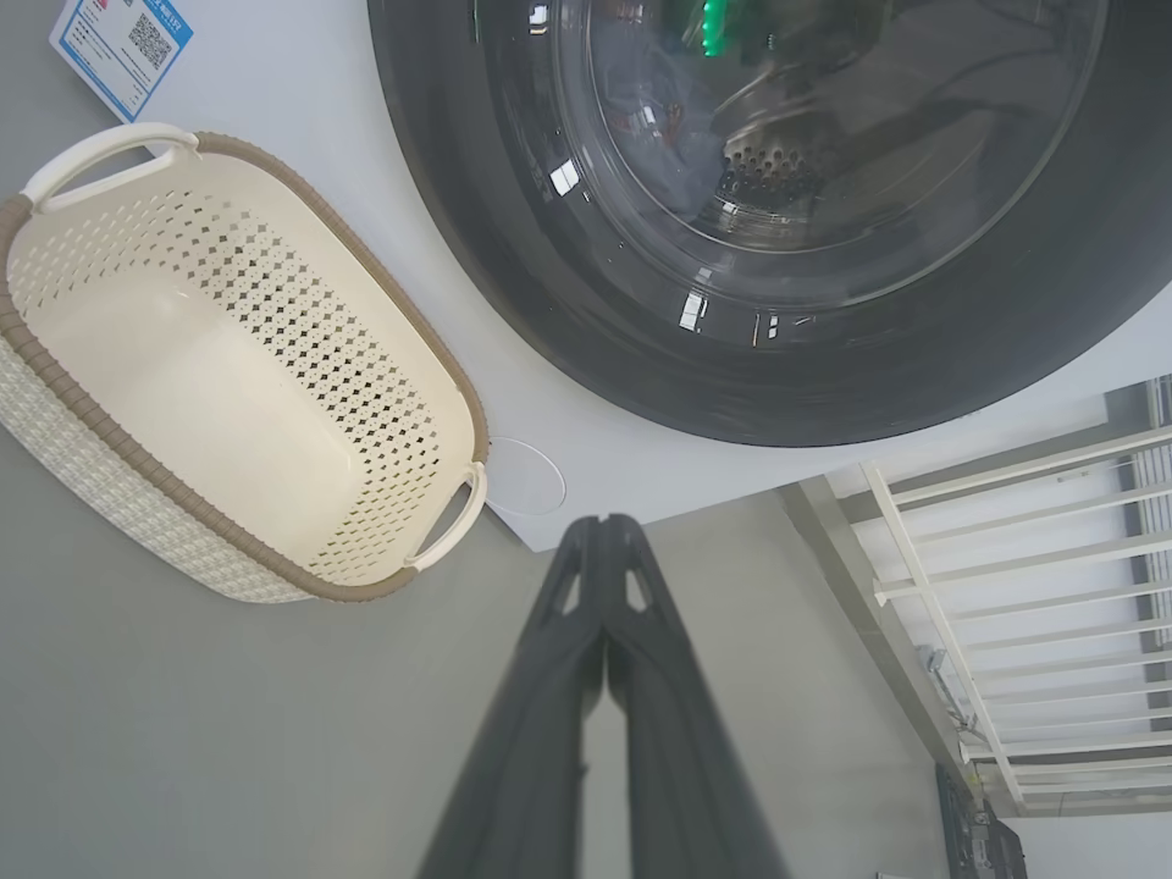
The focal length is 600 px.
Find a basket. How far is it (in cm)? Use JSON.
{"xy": [221, 376], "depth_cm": 45.6}
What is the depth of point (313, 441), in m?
0.50
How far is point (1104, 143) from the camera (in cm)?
29.4
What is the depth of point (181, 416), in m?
0.42
